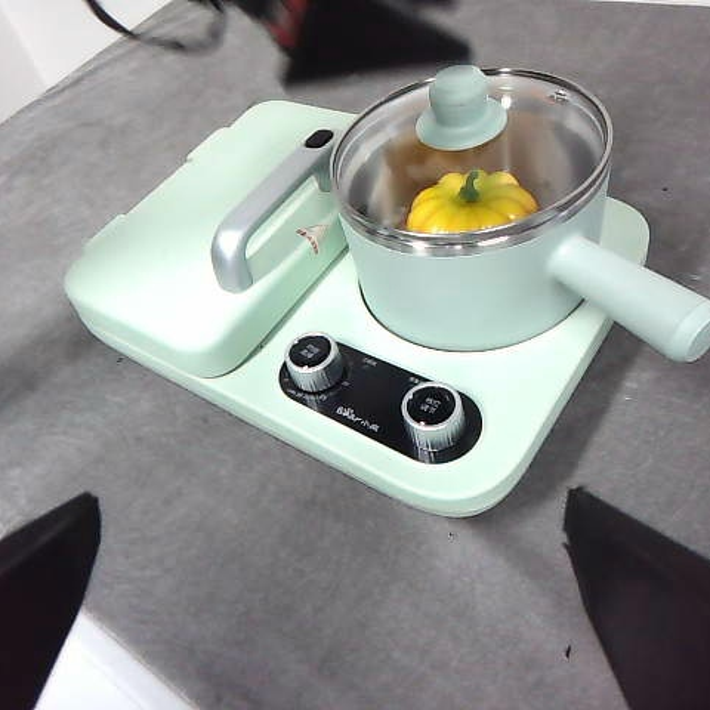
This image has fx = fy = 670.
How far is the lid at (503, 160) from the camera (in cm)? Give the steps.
True size ~ 15.3 cm
Endpoints: (333, 160), (607, 160)
Apparent size = 607 - 333 = 274 px
Depth = focal length * true size / apparent size = 670 * 15.3 / 274 = 37.4 cm
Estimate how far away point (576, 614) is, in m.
0.35
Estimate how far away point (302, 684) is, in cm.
35.6
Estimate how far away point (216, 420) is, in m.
0.48
